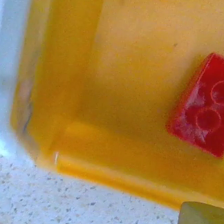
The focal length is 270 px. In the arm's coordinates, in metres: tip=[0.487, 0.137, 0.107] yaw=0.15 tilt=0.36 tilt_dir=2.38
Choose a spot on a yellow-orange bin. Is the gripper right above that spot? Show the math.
Yellow-orange bin: at (135, 50)
Where the gripper would land: (112, 149)
Offset right in the picture ≈ 0.012 m
Offset up in the picture ≈ 0.060 m
Picture right, in the arm's axes = (cos(yaw), sin(yaw)) = (cos(0.15), sin(0.15)) = (0.989, 0.149)
Picture up, in the arm's axes = (-sin(yaw), cos(yaw)) = (-0.149, 0.989)
Move = offset right * picture right + offset up * picture up = 0.012 * (0.989, 0.149) + 0.060 * (-0.149, 0.989) = (0.003, 0.061) m
Target = tip + move = (0.487, 0.137) + (0.003, 0.061) = (0.490, 0.198) m
Length of the move = sqrt(0.003^2 + 0.061^2) = 0.061 m
Lined up (within 0.02 m)? 0.061 >= 0.02, so no
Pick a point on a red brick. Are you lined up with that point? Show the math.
Red brick: at (218, 112)
Where the gripper would land: (112, 149)
Offset right in the picture ≈ 0.055 m
Offset up in the picture ≈ 0.027 m
Picture right, in the arm's axes = (cos(yaw), sin(yaw)) = (cos(0.15), sin(0.15)) = (0.989, 0.149)
Picture up, in the arm's axes = (-sin(yaw), cos(yaw)) = (-0.149, 0.989)
Move = offset right * picture right + offset up * picture up = 0.055 * (0.989, 0.149) + 0.027 * (-0.149, 0.989) = (0.050, 0.035) m
Target = tip + move = (0.487, 0.137) + (0.050, 0.035) = (0.537, 0.172) m
Length of the move = sqrt(0.050^2 + 0.035^2) = 0.061 m
Lined up (within 0.02 m)? 0.061 >= 0.02, so no
